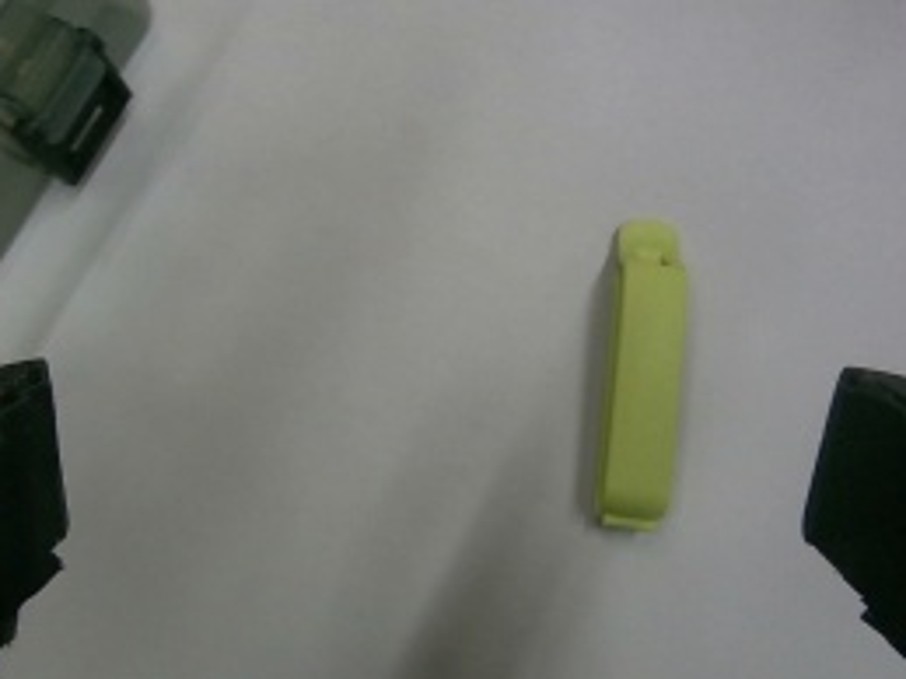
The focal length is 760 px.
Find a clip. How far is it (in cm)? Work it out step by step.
Location: (641, 376)
Opposite edges: (632, 530), (654, 223)
Size in pixels = √((654 - 632)² + (530 - 223)²) = 308 px
Real size ≈ 6.5 cm
Distance from the camera = focal length × real size / size in pixels = 760 × 6.5 / 308 = 16.0 cm
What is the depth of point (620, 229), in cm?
16.7
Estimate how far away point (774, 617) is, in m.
0.153
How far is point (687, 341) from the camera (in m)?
0.166
